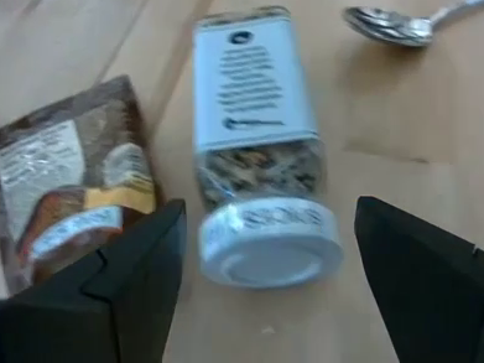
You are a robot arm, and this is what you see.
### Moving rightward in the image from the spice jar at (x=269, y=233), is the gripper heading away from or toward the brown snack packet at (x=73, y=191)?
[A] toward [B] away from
B

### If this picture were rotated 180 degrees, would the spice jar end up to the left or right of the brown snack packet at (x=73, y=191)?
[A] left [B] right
A

